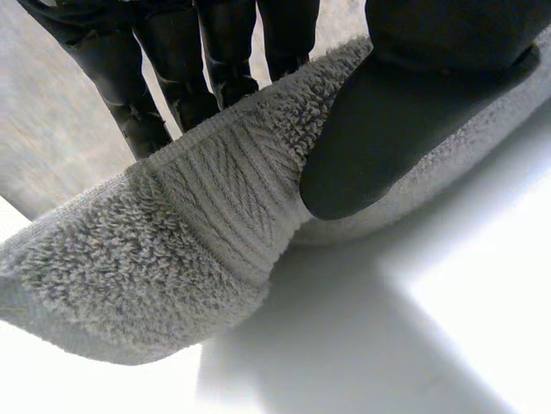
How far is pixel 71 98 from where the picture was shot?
1.972ft

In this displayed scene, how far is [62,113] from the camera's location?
603 mm

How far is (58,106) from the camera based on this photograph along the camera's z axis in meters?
0.598

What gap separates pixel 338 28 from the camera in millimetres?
717

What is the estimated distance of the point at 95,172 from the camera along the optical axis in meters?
0.654

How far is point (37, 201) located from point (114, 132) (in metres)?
0.195

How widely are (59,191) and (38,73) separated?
209 millimetres

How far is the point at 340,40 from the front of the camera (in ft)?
2.389

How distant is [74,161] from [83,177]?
3.3 cm

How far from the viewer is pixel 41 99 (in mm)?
587

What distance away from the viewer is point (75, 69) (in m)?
0.588

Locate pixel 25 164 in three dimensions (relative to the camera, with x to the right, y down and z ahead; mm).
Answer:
(-457, -83, 610)

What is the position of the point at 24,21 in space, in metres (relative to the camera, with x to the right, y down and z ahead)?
(-0.409, -0.305, 0.545)

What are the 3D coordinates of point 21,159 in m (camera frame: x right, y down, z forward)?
(-0.461, -0.092, 0.605)

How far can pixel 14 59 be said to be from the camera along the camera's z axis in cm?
55.7

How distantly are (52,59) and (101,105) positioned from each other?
0.099m
